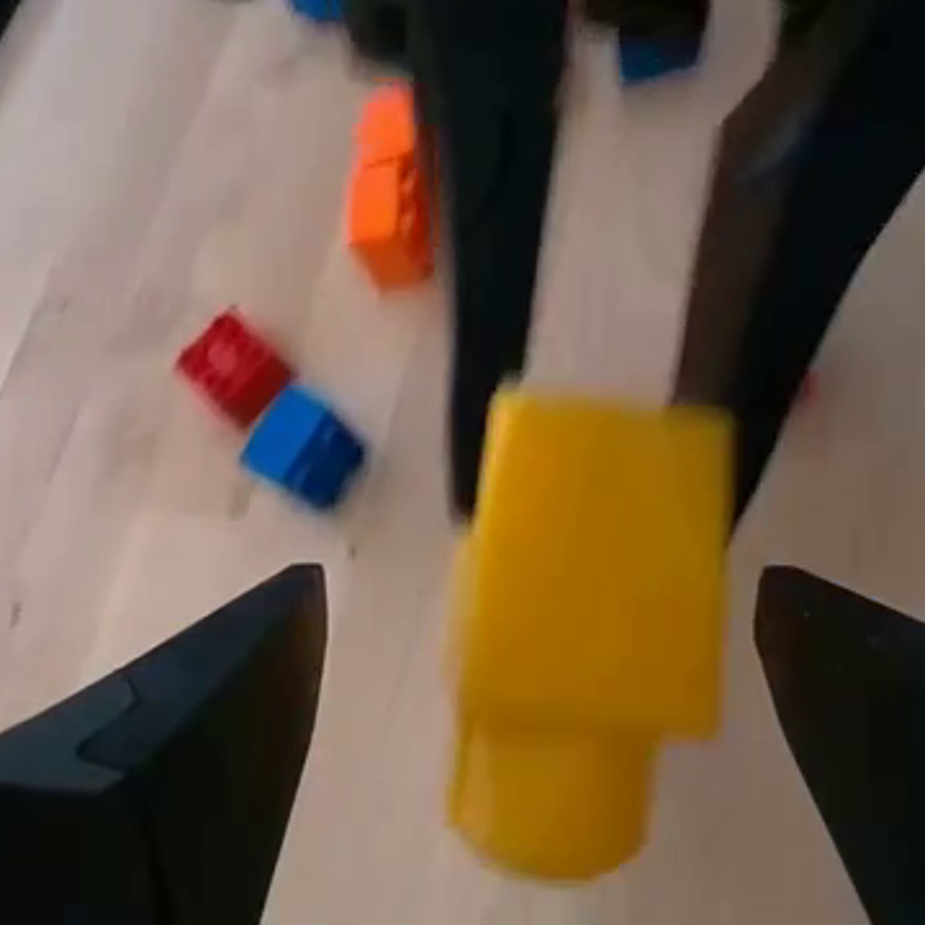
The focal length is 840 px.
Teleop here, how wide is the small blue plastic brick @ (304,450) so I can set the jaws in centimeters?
3.7
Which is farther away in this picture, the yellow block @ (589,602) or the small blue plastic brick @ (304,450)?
small blue plastic brick
